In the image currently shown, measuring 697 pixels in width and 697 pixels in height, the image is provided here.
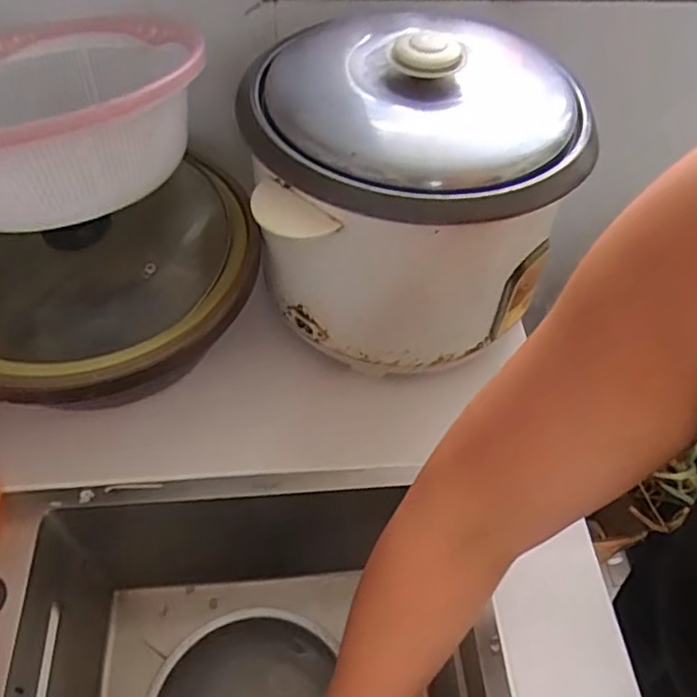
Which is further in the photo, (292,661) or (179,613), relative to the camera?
(179,613)

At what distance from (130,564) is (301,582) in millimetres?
188

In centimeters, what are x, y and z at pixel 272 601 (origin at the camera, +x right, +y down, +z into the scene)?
(-8.6, 28.6, 72.1)

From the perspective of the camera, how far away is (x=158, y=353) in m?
0.51

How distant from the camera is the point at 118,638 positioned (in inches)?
26.91

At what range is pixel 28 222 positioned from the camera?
495mm

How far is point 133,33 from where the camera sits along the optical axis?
2.064 ft

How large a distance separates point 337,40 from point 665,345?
18.48 inches

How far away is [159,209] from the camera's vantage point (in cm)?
58.5

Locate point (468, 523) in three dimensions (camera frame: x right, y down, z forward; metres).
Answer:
(0.073, 0.106, 0.385)

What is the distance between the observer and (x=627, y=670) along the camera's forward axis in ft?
1.56

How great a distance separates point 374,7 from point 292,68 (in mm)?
162

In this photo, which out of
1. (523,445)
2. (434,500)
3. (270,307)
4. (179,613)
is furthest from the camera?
(179,613)

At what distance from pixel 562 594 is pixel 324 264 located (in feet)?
1.07

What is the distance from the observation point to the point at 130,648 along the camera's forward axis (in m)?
0.68

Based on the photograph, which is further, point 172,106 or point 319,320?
point 319,320

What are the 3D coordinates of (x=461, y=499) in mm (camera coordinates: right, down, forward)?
(66, 89, 373)

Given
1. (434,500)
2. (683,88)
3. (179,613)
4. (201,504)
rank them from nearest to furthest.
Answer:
(434,500) → (201,504) → (179,613) → (683,88)

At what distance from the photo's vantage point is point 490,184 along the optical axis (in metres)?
0.47

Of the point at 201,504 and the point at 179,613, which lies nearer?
the point at 201,504

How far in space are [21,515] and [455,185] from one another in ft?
1.54

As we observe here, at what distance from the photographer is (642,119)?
0.87 metres

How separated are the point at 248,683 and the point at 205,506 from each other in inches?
7.47
